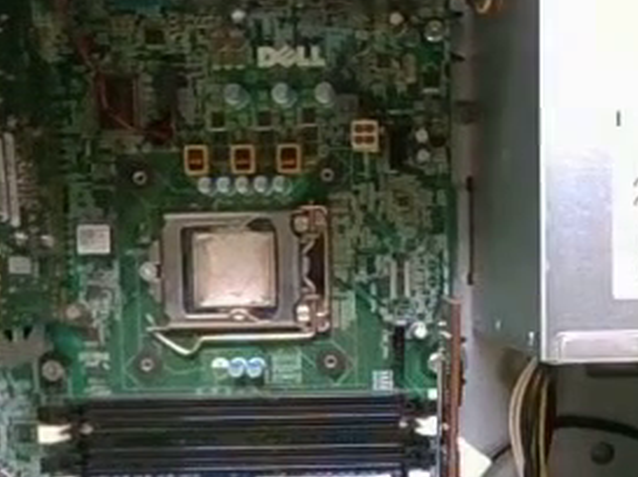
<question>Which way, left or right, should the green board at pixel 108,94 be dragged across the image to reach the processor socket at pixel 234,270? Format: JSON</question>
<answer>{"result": "right"}</answer>
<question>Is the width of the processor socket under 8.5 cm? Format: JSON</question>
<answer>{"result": true}</answer>
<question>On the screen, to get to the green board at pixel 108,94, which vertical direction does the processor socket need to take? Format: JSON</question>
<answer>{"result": "up"}</answer>
